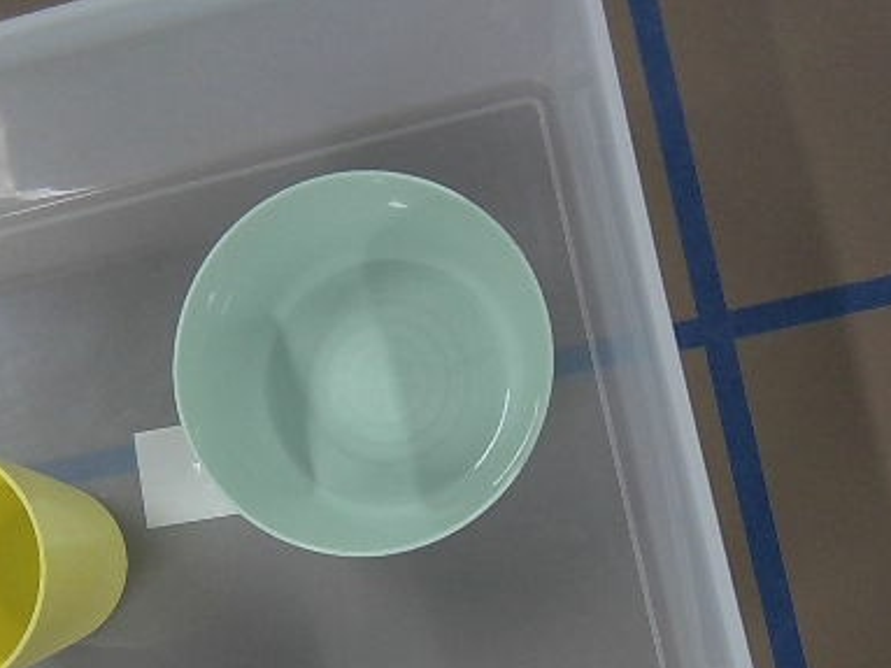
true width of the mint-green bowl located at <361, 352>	12 cm.
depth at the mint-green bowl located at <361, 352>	38 cm.
